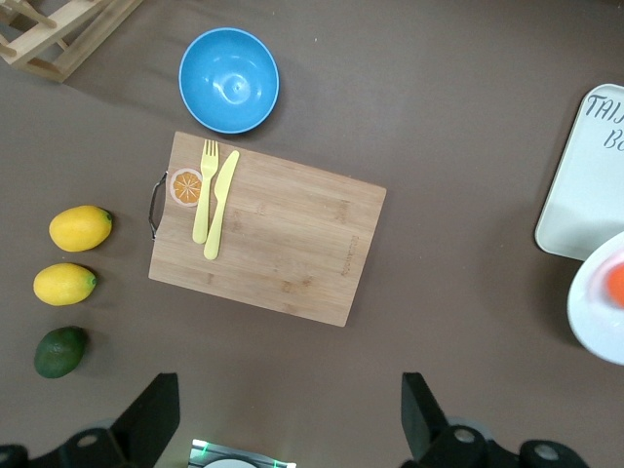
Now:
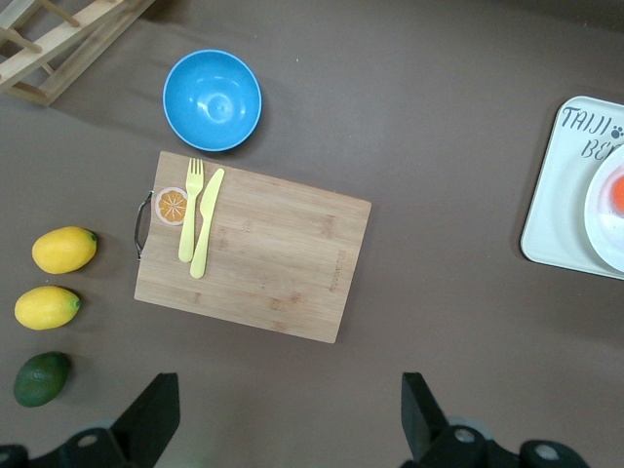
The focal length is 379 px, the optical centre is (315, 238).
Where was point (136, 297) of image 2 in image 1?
[150, 276]
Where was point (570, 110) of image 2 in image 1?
[596, 98]
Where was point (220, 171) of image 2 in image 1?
[235, 153]
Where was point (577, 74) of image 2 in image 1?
[607, 60]
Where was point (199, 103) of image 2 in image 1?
[215, 84]
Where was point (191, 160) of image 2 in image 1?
[206, 141]
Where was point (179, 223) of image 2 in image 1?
[194, 205]
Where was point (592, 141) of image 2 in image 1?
[616, 132]
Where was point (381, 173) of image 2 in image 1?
[397, 159]
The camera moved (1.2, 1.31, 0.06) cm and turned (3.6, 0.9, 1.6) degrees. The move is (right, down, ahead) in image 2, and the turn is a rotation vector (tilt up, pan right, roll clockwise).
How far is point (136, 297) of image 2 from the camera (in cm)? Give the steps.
Match in image 1: (150, 276)
Lens distortion: small
Without the rotation = (150, 276) rotated by (-3.6, -0.9, -1.6) degrees = (143, 305)
Parallax in y = 305 − 297 = 8 px, too small to triangulate
Depth by eye ≈ 59.8 cm
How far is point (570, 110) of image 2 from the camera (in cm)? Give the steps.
Match in image 1: (596, 98)
Lens distortion: small
Without the rotation = (596, 98) rotated by (-3.6, -0.9, -1.6) degrees = (578, 118)
Parallax in x = 578 − 570 = 8 px, too small to triangulate
Depth by eye ≈ 58.6 cm
